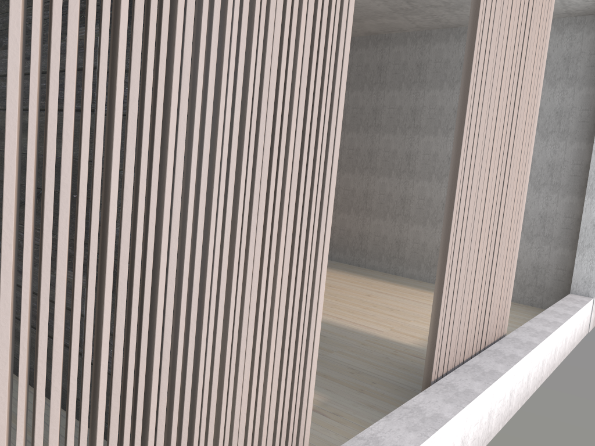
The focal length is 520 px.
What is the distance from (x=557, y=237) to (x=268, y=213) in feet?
14.6

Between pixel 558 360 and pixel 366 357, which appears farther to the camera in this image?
pixel 558 360

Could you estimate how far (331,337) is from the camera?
11.7 feet

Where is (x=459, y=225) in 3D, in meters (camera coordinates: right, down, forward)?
(0.72, 0.01, 2.29)

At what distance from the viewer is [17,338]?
2509 mm

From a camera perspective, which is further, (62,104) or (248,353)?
(62,104)

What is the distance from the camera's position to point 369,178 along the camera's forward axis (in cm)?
617

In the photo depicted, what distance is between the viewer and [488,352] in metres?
2.75

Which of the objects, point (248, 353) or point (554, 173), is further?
point (554, 173)

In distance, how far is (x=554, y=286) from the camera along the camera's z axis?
16.2 ft

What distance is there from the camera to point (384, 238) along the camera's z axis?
6.07 metres

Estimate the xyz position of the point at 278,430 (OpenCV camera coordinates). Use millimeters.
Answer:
(-53, 577, 1435)

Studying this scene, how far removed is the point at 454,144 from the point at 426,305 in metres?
2.76

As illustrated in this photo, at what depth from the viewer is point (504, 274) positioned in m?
2.95

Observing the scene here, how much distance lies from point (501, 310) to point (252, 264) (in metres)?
2.25

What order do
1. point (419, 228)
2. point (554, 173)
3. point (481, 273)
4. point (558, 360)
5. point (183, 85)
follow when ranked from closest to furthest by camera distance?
point (183, 85)
point (481, 273)
point (558, 360)
point (554, 173)
point (419, 228)

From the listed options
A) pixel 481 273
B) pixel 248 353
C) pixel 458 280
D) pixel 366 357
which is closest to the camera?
pixel 248 353

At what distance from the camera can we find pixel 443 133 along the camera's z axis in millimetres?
5591

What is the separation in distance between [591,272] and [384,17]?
3.17 meters

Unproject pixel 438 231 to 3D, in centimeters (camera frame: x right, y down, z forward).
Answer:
(155, 9, 565)

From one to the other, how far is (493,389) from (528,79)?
1628mm

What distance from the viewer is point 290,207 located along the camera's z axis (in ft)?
4.39

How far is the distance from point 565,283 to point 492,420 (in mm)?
2989
